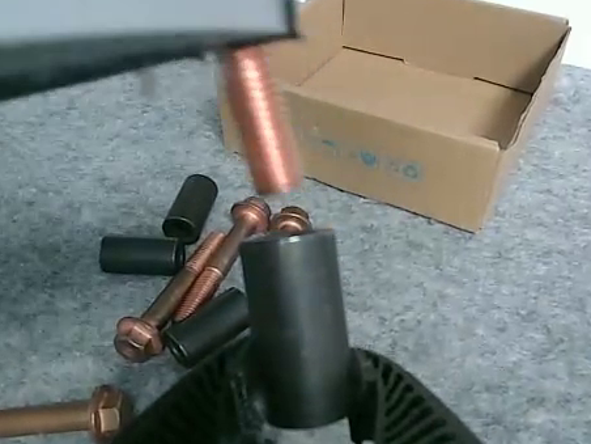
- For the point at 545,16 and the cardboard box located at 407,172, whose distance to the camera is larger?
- The point at 545,16, it's more distant.
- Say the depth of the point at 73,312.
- The depth is 0.257 meters.
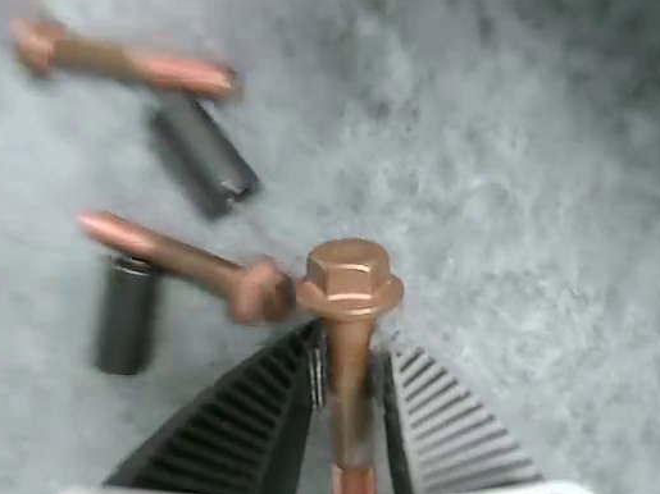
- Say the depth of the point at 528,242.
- The depth is 0.147 meters.
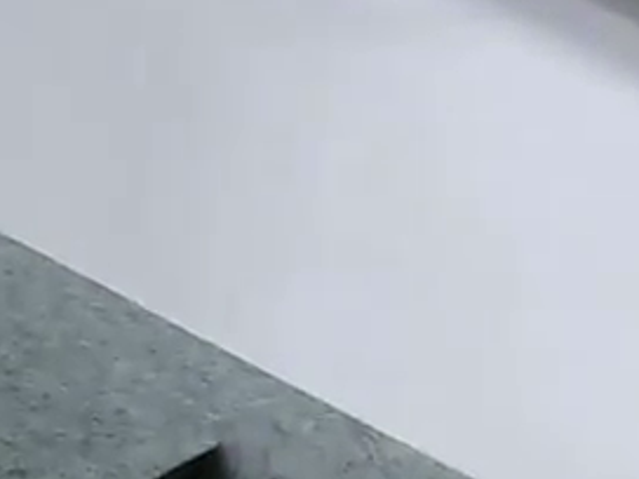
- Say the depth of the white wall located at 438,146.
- The depth is 0.474 meters.
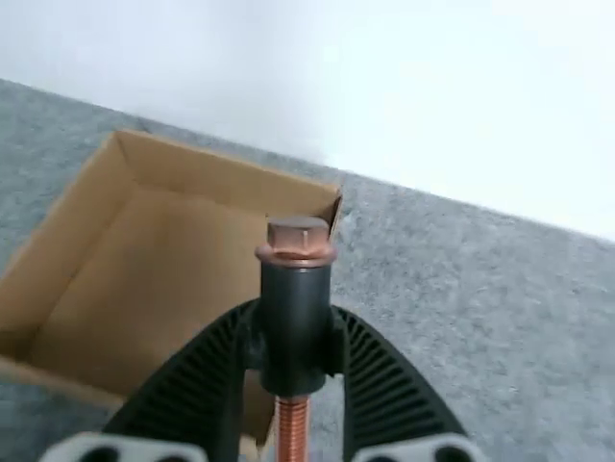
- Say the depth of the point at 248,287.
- The depth is 0.288 meters.
